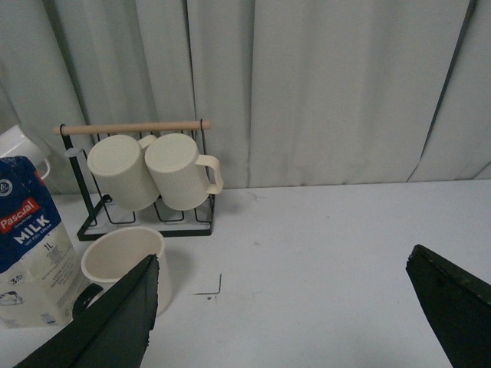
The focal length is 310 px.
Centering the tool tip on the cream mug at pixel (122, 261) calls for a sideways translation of 0.17 meters to the left.
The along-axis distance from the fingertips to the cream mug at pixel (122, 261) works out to 0.22 meters.
